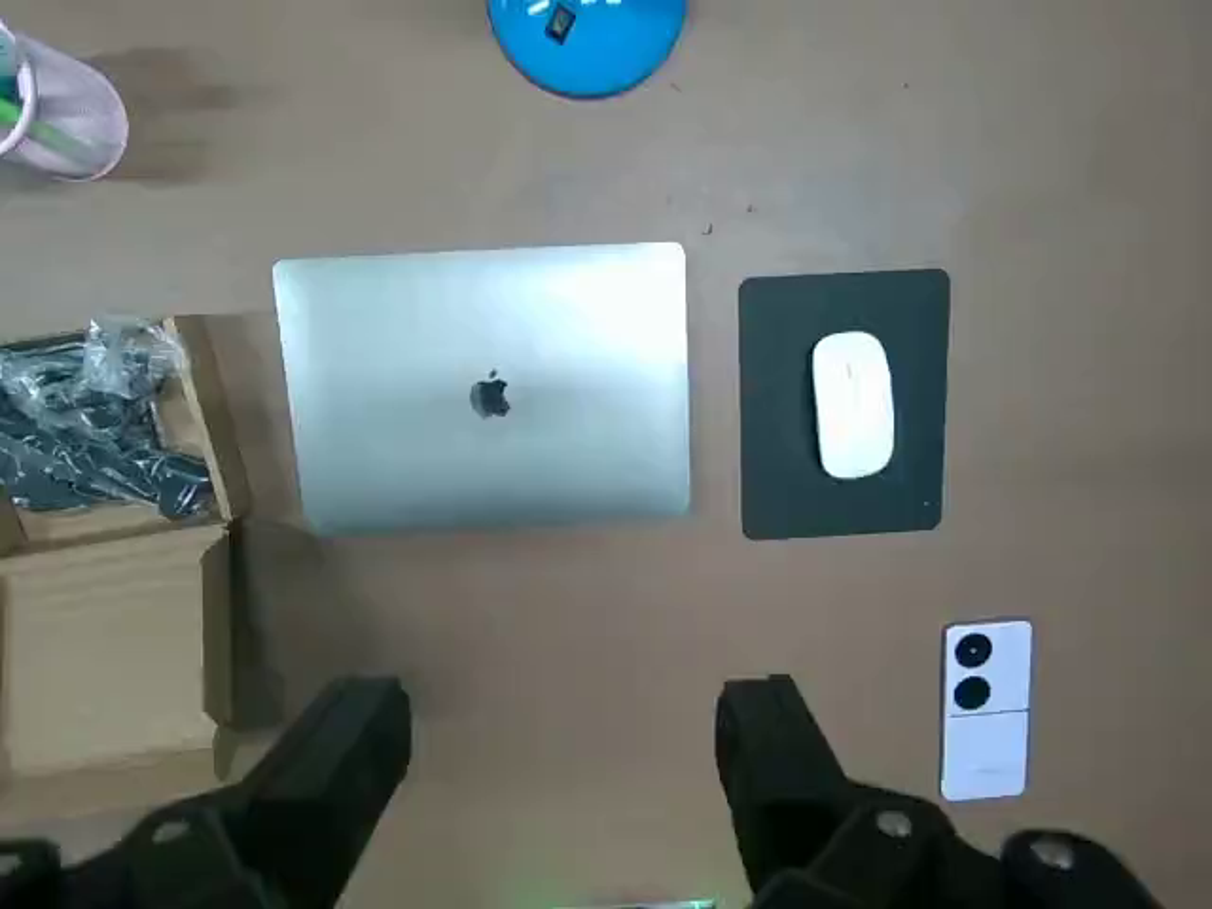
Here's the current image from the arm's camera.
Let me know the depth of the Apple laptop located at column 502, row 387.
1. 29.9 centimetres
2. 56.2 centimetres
2.
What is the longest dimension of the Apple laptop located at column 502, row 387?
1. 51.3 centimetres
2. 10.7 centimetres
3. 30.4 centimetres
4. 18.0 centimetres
3.
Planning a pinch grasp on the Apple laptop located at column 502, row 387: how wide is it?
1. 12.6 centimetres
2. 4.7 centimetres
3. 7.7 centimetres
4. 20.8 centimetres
4.
